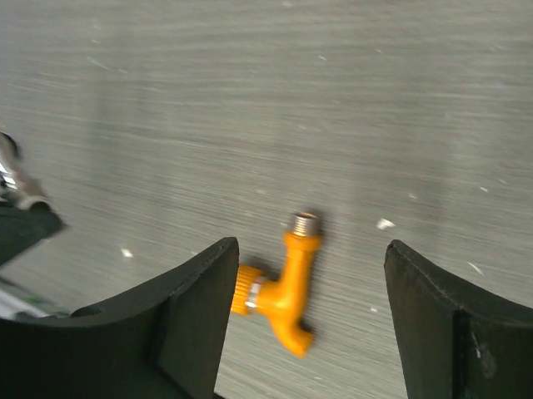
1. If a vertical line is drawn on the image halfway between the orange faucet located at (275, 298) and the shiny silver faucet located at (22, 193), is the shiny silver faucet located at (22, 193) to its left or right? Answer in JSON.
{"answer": "left"}
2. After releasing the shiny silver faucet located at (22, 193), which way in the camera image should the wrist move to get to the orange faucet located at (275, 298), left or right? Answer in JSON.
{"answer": "right"}
